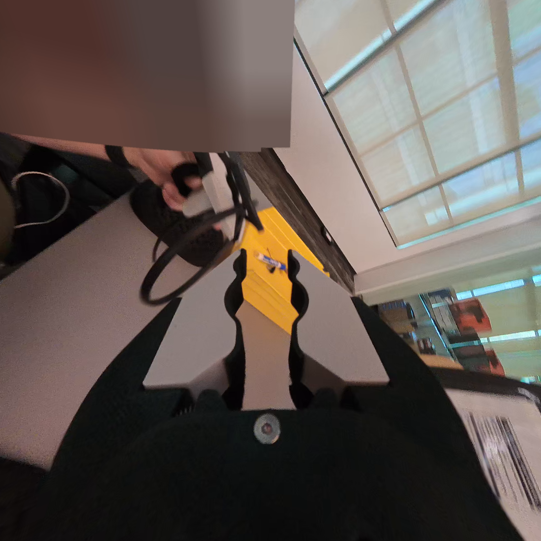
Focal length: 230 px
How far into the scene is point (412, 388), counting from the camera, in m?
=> 0.062 m or so.
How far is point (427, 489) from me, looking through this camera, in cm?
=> It's 4.2 cm away.
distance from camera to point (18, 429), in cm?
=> 21.9 cm.
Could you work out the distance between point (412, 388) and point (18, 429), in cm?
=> My estimate is 34.5 cm.
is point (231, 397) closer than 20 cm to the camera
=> No.
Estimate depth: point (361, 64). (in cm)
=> Roughly 210.6 cm from the viewpoint.
